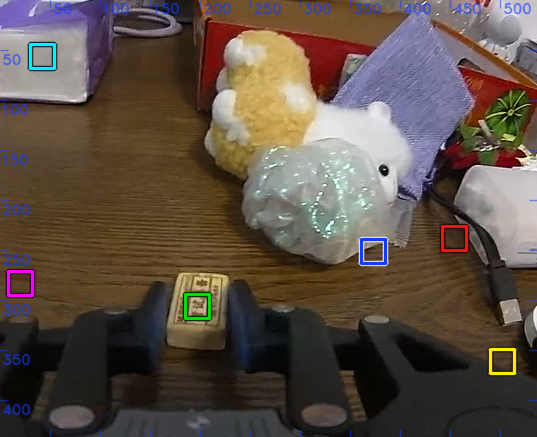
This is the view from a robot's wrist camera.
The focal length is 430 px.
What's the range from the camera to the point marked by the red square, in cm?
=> 25.4 centimetres
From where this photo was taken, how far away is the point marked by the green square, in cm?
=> 16.2 centimetres
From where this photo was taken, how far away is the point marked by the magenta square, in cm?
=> 16.6 centimetres
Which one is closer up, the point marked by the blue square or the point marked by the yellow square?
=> the point marked by the yellow square
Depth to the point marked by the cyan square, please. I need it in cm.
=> 26.5 centimetres
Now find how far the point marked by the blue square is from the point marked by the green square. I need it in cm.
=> 10.9 centimetres
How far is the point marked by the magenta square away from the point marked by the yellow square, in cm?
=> 23.0 centimetres
